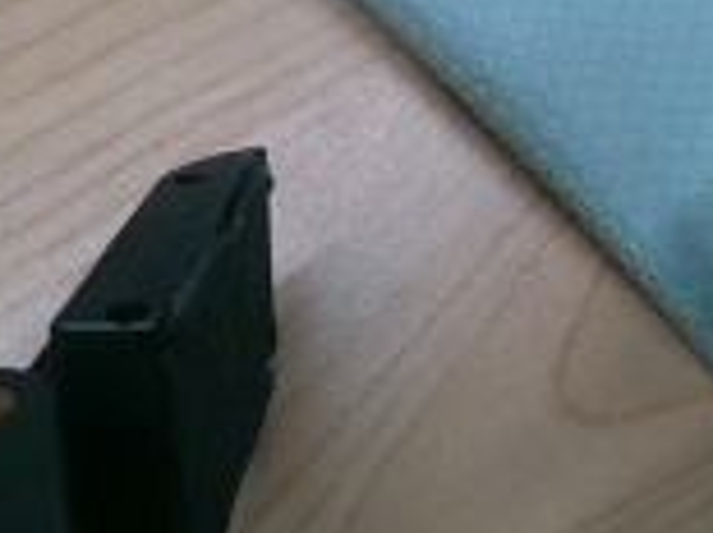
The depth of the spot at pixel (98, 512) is 7.3 cm.
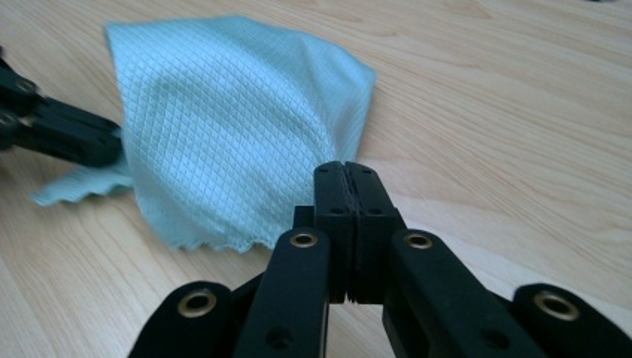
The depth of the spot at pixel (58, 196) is 17.0 cm.
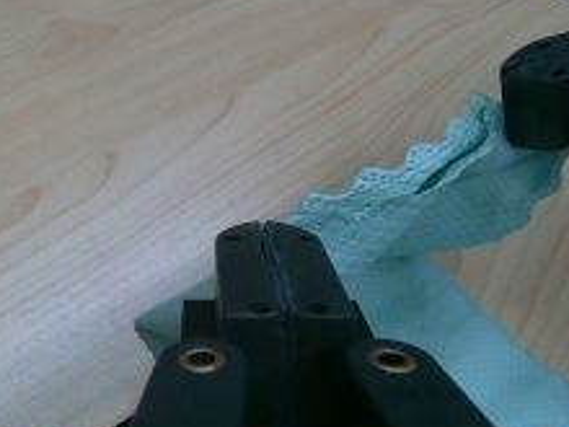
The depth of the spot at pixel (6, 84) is 21.5 cm.
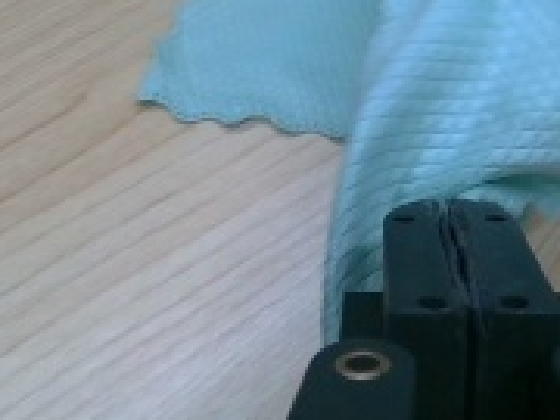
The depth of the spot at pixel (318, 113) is 17.6 cm.
